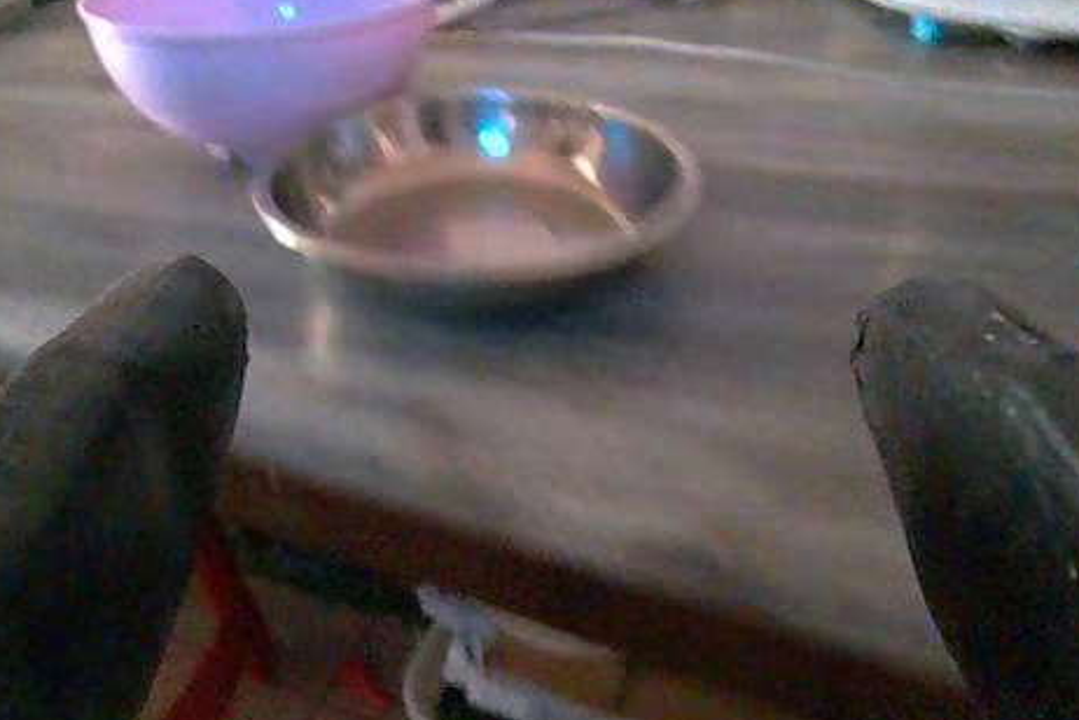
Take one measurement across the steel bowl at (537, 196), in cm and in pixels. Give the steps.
Actual size ~ 14.1 cm
Edges: (253, 196), (699, 196)
Size in pixels = 699 - 253 = 446 px
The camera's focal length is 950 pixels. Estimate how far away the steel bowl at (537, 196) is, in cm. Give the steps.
Distance = focal length * actual size / size in pixels = 950 * 14.1 / 446 = 30.0 cm
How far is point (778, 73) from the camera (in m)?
0.503
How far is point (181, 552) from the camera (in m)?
0.081
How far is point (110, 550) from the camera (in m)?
0.069
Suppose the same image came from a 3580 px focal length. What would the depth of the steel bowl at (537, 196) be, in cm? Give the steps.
Distance = focal length * actual size / size in pixels = 3580 * 14.1 / 446 = 113.2 cm
